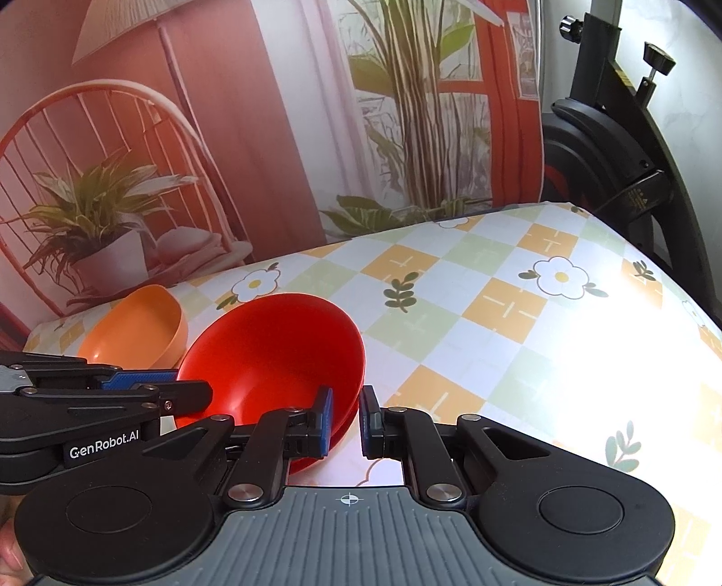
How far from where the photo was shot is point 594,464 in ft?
0.180

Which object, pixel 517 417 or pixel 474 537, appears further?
pixel 517 417

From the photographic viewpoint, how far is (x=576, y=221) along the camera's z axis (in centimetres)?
31.7

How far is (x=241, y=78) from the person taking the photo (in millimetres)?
322

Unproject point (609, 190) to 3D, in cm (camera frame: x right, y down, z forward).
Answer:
(45.5, -21.5, 42.0)

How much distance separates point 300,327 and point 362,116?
1.129ft

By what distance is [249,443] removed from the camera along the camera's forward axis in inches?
2.98

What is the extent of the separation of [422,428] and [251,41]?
431mm

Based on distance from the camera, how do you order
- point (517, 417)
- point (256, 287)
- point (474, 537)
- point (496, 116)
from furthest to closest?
point (496, 116), point (256, 287), point (517, 417), point (474, 537)

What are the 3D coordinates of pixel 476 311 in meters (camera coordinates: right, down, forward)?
(0.107, -0.003, 0.266)

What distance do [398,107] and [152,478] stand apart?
0.477 metres

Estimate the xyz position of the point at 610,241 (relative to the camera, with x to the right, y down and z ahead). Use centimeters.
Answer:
(29.5, -8.2, 28.5)

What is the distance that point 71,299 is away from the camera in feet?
1.524

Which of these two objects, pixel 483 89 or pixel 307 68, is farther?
pixel 483 89

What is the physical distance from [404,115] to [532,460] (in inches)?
18.22

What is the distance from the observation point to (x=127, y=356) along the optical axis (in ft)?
1.055

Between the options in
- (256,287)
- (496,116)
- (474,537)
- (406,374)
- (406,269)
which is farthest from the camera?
(496,116)

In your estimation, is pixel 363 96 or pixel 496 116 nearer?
pixel 363 96

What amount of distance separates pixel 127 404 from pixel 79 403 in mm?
22

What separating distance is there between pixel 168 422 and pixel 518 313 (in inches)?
12.30

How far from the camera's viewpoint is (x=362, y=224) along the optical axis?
0.511m

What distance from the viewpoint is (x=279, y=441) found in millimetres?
78

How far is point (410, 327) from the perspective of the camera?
0.889 ft
